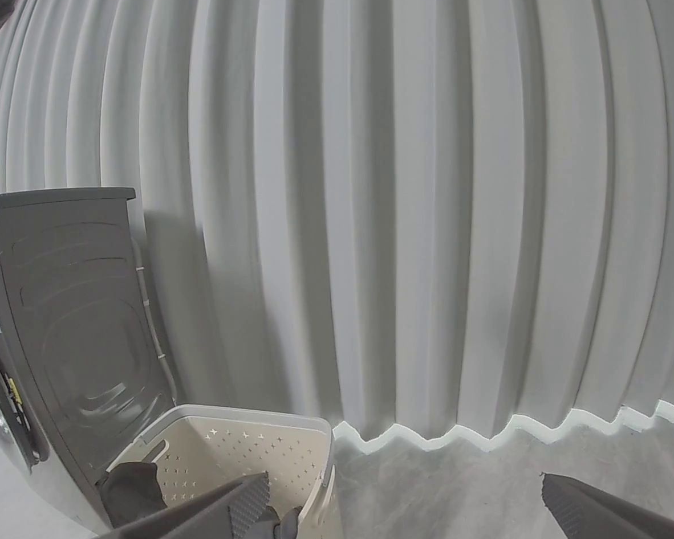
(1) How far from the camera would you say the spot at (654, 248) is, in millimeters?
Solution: Roughly 571 millimeters from the viewpoint.
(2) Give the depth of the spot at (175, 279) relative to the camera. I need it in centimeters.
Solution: I'd say 91.0 centimeters.
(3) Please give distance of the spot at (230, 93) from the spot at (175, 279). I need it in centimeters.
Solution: I'd say 56.7 centimeters.
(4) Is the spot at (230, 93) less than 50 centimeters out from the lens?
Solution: nope
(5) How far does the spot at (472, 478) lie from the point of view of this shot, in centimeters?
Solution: Roughly 63.9 centimeters.
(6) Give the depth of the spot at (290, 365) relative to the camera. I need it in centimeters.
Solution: 90.0 centimeters or so.
